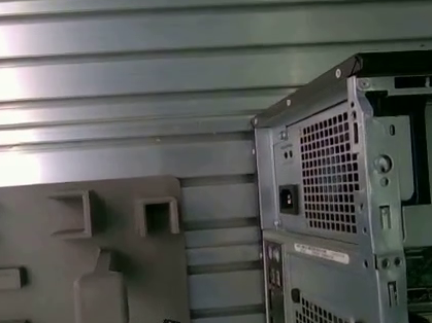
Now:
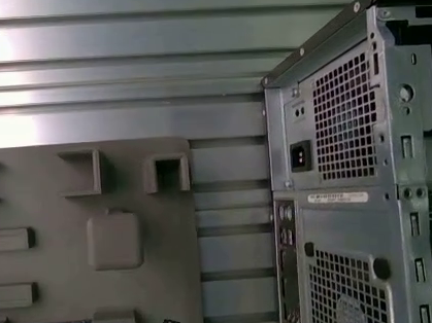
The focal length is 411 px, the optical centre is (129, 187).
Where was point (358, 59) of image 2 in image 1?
[341, 117]
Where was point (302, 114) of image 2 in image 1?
[290, 157]
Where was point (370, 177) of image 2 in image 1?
[353, 235]
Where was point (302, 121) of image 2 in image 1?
[290, 165]
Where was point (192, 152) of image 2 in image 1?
[182, 191]
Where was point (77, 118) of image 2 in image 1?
[71, 157]
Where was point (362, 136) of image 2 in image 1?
[345, 192]
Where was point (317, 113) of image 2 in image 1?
[304, 160]
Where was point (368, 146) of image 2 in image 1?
[351, 204]
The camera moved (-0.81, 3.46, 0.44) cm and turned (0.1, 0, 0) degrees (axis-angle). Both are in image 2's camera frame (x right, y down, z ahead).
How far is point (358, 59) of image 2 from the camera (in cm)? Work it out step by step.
Same point in image 1: (341, 117)
Lens distortion: small
Corrected for the turn = (341, 117) rotated by (-0.1, 0, 0) degrees = (341, 118)
Parallax in y = 118 - 59 = 59 px
Pixels from centre = 118 - 187 = -69 px
Depth = (focal length * move down - pixels from centre * move ahead) / parallax = (411 * 3.46 - (-69) * 0.44) / 59 = (1422.06 - (-30.36)) / 59 = 1452.42 / 59 = 24.6 cm
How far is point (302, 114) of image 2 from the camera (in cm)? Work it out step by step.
Same point in image 1: (290, 157)
Lens distortion: small
Corrected for the turn = (290, 157) rotated by (-0.1, 0, 0) degrees = (290, 158)
Parallax in y = 158 - 114 = 44 px
Pixels from centre = 158 - 187 = -29 px
Depth = (focal length * move down - pixels from centre * move ahead) / parallax = (411 * 3.46 - (-29) * 0.44) / 44 = (1422.06 - (-12.76)) / 44 = 1434.82 / 44 = 32.6 cm
